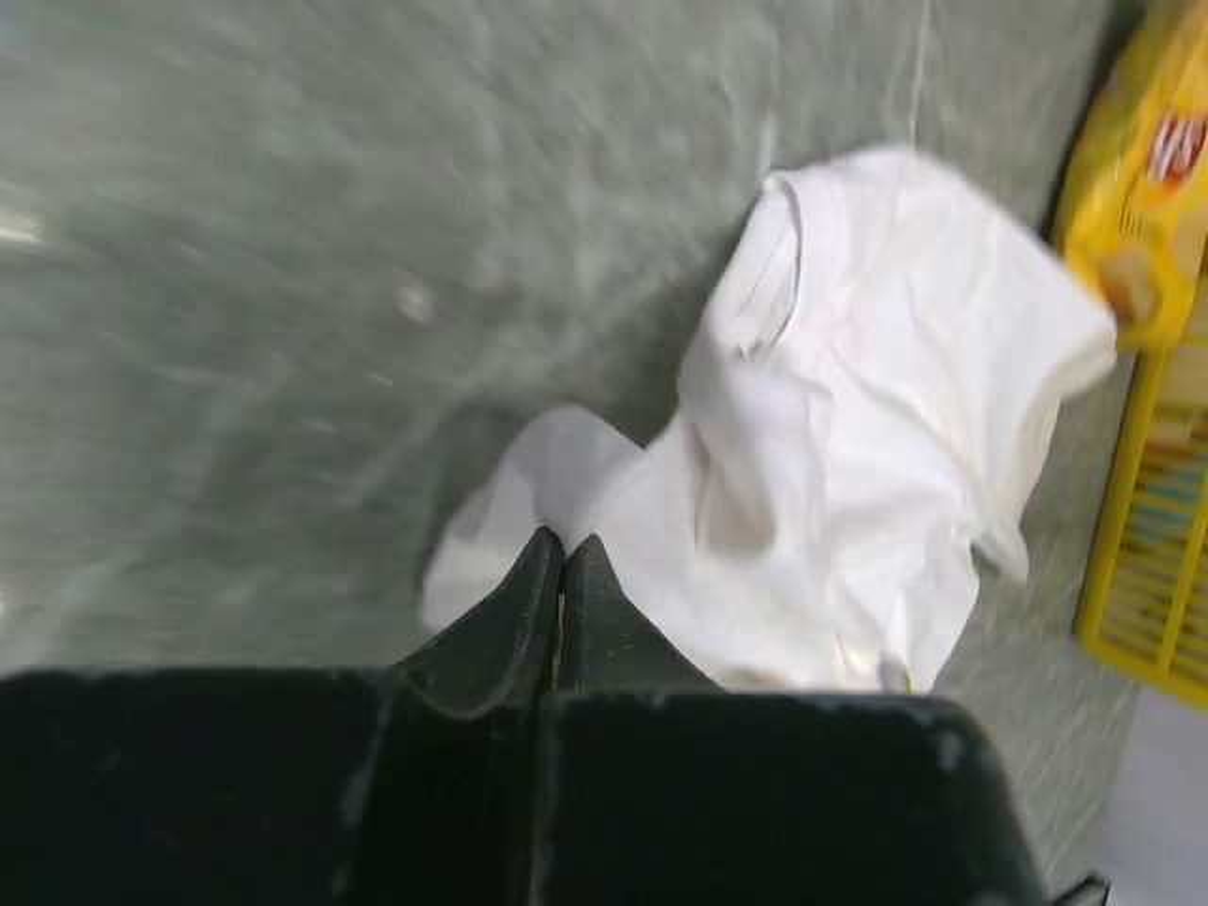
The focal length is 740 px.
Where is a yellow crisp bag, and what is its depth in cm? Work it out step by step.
Position in the image: (1129, 231)
Edges: (1130, 42), (1130, 344)
Size in the image = 344 − 42 = 302 px
Physical size ≈ 17.2 cm
Depth = focal length × physical size / size in the image = 740 × 17.2 / 302 = 42.1 cm
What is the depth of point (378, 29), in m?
0.211
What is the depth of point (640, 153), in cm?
26.9
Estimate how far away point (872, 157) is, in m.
0.334
